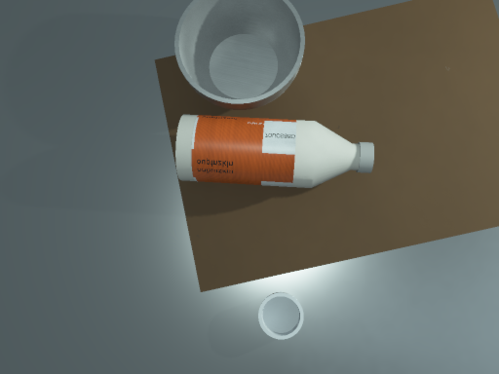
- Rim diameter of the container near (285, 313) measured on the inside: 4 centimetres
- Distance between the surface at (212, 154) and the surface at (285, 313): 17 centimetres
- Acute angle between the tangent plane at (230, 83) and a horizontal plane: 0°
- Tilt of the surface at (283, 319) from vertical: 90°
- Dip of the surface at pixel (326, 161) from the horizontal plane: 37°
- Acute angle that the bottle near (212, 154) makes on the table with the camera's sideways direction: 4°
